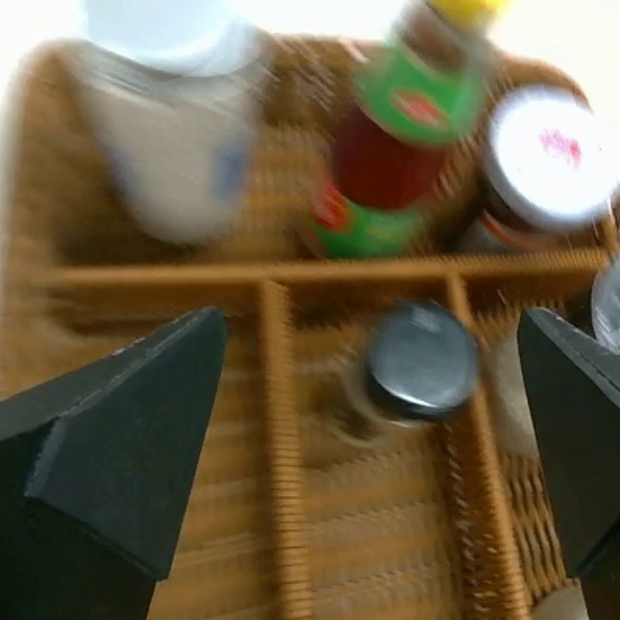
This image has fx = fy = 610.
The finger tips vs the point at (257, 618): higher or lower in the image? higher
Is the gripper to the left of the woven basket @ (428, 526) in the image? yep
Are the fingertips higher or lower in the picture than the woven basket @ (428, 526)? higher
